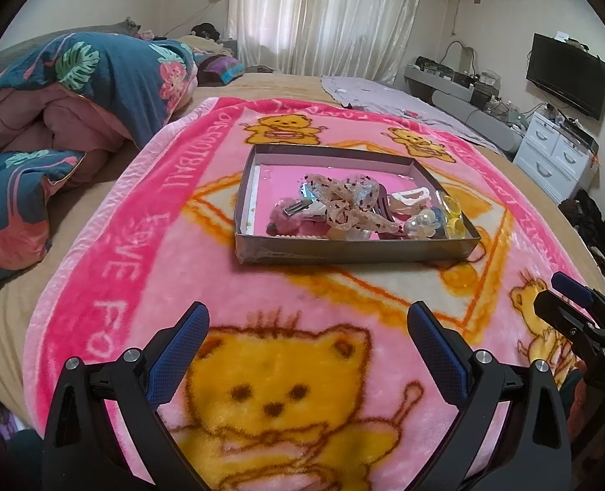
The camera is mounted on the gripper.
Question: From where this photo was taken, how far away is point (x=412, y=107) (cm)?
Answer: The depth is 100.2 cm.

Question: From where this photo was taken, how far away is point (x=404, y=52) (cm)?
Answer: The depth is 204.8 cm.

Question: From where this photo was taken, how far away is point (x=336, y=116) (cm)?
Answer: The depth is 65.1 cm.

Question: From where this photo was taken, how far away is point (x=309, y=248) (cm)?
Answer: The depth is 23.1 cm.

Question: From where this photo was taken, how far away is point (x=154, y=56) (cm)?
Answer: The depth is 33.0 cm.

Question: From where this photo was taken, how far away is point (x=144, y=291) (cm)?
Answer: The depth is 20.5 cm.

